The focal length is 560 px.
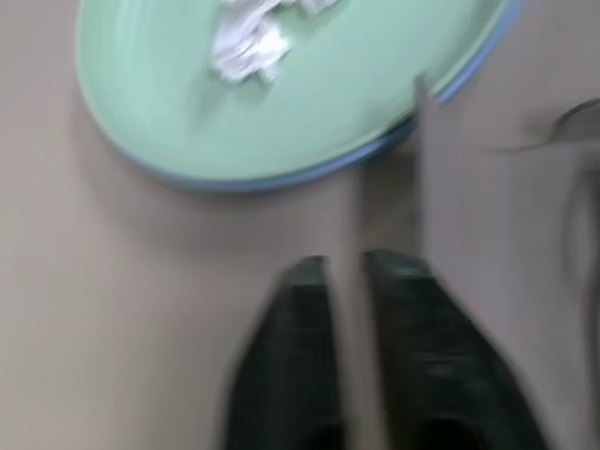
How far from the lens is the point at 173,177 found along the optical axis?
202mm

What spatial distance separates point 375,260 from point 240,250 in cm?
11.3

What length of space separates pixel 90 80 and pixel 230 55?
63 mm

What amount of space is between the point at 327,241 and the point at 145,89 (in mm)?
112

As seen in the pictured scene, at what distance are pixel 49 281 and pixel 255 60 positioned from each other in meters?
0.13

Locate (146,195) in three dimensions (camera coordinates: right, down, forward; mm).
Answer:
(-63, -12, 228)

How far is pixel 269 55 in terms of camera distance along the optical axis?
0.703ft

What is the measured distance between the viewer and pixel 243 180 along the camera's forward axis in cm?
18.8

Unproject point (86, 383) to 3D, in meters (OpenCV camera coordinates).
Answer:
(-0.080, 0.060, 0.209)

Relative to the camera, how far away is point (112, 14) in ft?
0.83

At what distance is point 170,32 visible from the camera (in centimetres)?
24.7

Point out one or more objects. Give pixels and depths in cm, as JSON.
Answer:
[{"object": "blue plate", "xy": [482, 48], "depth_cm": 16.4}]

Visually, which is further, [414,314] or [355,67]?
[355,67]

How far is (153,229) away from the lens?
8.68 inches

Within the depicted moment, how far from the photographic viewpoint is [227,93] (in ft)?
0.73

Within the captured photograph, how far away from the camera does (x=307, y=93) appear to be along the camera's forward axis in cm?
20.5

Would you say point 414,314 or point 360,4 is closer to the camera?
point 414,314

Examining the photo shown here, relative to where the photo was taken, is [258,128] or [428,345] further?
[258,128]
